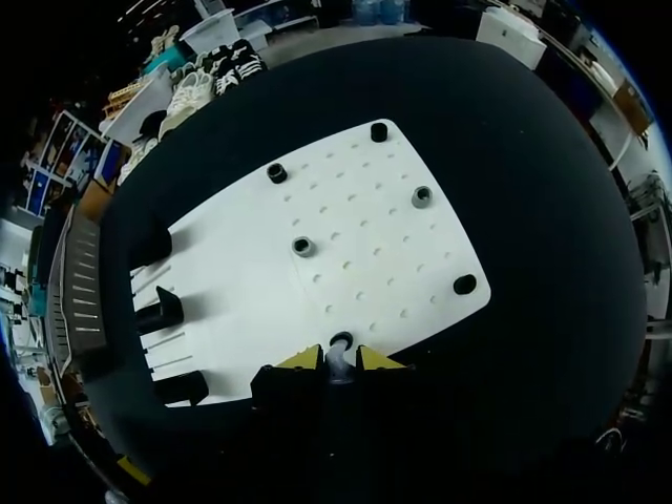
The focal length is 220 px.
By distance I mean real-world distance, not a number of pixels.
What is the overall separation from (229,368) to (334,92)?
25.9 centimetres

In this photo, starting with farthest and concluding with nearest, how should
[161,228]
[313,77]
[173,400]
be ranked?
[313,77] → [161,228] → [173,400]

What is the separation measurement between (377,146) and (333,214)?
0.06 metres

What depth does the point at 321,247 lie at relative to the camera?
0.453 ft

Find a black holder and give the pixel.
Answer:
[341, 340]

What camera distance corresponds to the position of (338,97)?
0.17 meters

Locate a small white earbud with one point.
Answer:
(336,363)

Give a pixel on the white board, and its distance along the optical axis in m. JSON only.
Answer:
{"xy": [357, 242], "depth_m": 0.136}

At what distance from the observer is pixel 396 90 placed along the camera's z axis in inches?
6.47

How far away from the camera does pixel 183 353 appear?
0.457 ft

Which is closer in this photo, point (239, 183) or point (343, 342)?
point (343, 342)

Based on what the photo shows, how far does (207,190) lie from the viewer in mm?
170

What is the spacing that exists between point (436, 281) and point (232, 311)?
136 mm

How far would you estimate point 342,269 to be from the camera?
13.4 cm

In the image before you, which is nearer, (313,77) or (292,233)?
(292,233)

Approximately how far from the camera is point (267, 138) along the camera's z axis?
170 mm

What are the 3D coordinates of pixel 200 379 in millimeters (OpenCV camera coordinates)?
(-101, 84, 120)

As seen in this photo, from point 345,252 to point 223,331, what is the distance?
0.339ft

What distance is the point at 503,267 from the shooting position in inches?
5.00

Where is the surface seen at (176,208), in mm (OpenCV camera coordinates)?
(-164, -56, 173)
